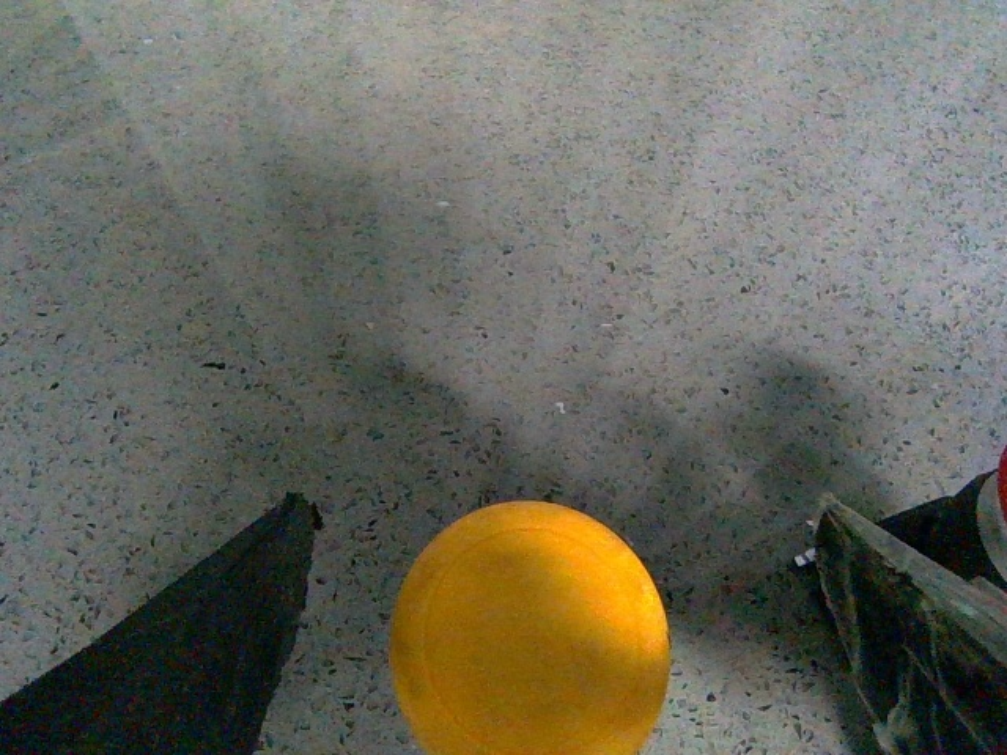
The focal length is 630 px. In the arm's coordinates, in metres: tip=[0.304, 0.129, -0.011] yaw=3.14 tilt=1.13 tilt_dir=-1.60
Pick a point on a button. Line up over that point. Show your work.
Button: at (529, 626)
Where the gripper would land: (557, 518)
Gap right in the picture ≈ -0.007 m
Gap up in the picture ≈ -0.020 m
Picture right, in the arm's axes = (cos(yaw), sin(yaw)) = (cos(3.14), sin(3.14)) = (-1.000, 0.002)
Picture up, in the arm's axes = (-sin(yaw), cos(yaw)) = (-0.002, -1.000)
Move = gap right × picture right + gap up × picture up = -0.007 × (-1.000, 0.002) + (-0.020) × (-0.002, -1.000) = (0.007, 0.020) m
Target = tip + move = (0.304, 0.129) + (0.007, 0.020) = (0.311, 0.149) m
Distance to move = √(0.007² + 0.020²) = 0.021 m
Lined up already (within 0.02 m)? 0.021 ≥ 0.02, so no
